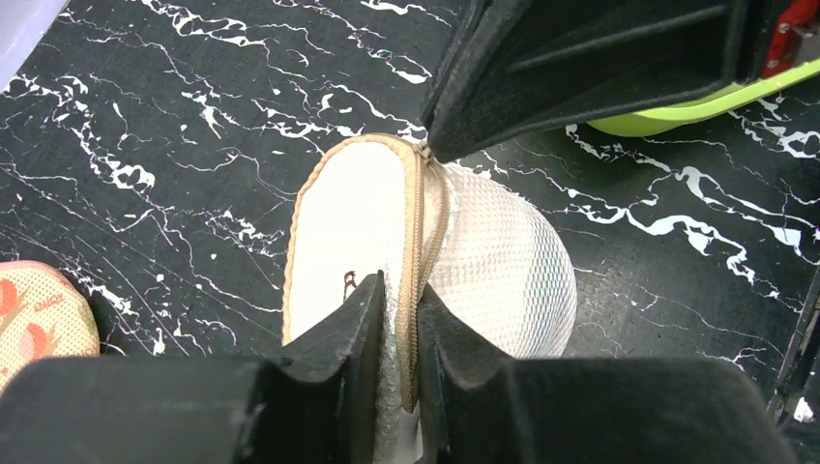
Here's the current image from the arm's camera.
Q1. Please estimate the fingertips' distance from the laundry bag @ x=402, y=215.
A) 0.7 centimetres
B) 2.7 centimetres
C) 1.4 centimetres
A1. B

